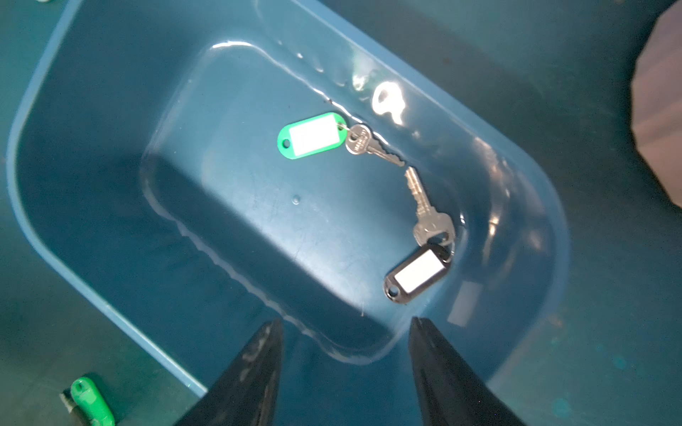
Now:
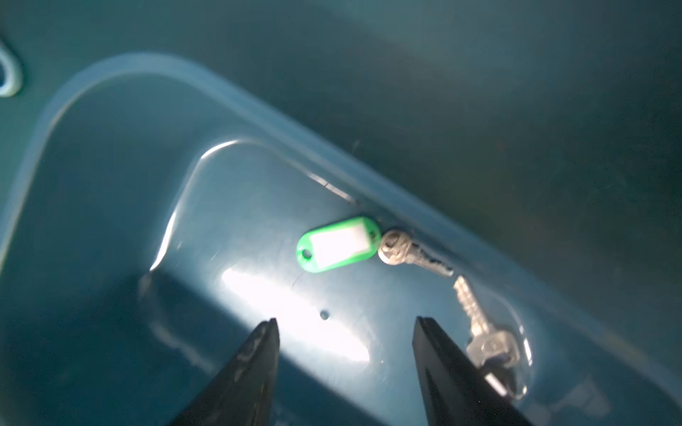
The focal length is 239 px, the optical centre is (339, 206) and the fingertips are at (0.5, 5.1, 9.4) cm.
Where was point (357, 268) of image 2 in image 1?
[326, 156]
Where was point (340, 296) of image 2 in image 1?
[311, 181]
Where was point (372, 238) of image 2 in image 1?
[340, 132]
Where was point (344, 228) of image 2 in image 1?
[317, 122]
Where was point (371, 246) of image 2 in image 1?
[338, 138]
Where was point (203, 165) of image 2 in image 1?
[206, 59]
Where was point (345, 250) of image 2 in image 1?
[318, 141]
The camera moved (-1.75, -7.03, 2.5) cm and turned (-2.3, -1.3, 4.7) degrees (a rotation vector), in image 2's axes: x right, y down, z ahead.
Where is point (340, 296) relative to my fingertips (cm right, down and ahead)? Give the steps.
Same point in image 1: (311, 181)
Lens distortion: small
With the camera's turn undone = (311, 181) rotated by (2.3, 1.3, -4.7) degrees = (314, 174)
Disparity in y = 174 - 296 = -122 px
Pixels from centre = 174 - 206 = -32 px
Depth = (focal length * move down - pixels from centre * move ahead) / disparity = (239 * (-7.03) - (-32) * 2.5) / (-122) = (-1680.17 - (-80)) / (-122) = -1600.17 / (-122) = 13.1 cm
Right of the camera ≈ 0.1 cm
Down from the camera ≈ 4.6 cm
From the fingertips = (right, down, depth) - fingertips = (0.1, 4.6, 13.1) - (0.5, 5.1, 9.4) = (-0.4, -0.5, 3.7) cm
Between the fingers? no
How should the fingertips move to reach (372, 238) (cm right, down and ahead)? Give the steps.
Same point in image 1: (340, 132)
Lens distortion: small
With the camera's turn undone = (340, 132) rotated by (2.3, 1.3, -4.7) degrees = (339, 121)
Disparity in y = 121 - 238 = -117 px
Pixels from centre = 121 - 206 = -85 px
Depth = (focal length * move down - pixels from centre * move ahead) / disparity = (239 * (-7.03) - (-85) * 2.5) / (-117) = (-1680.17 - (-212.5)) / (-117) = -1467.67 / (-117) = 12.5 cm
Right of the camera = (x - centre x) * depth / focal length = (372 - 339) * 12.5 / 239 = 1.7 cm
Down from the camera = (y - centre y) * depth / focal length = (238 - 206) * 12.5 / 239 = 1.7 cm
From the fingertips = (right, down, depth) - fingertips = (1.7, 1.7, 12.5) - (0.5, 5.1, 9.4) = (1.2, -3.4, 3.1) cm
Between the fingers? no
